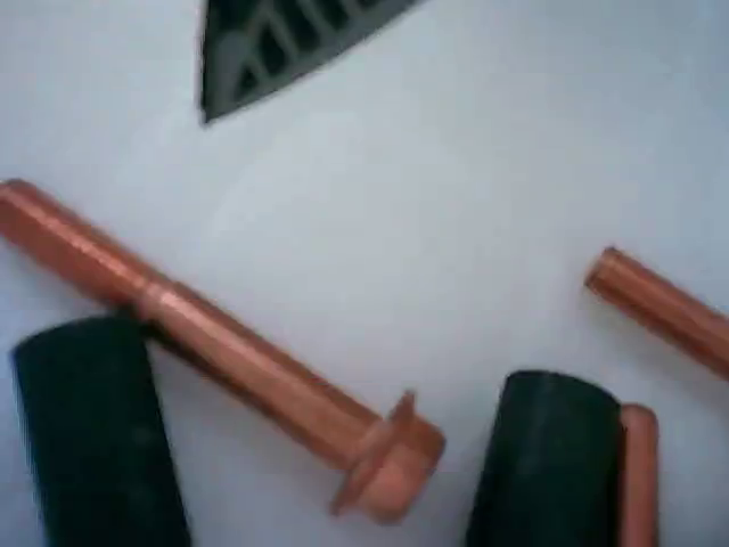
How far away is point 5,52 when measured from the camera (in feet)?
0.553

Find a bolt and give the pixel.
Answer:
(228, 353)
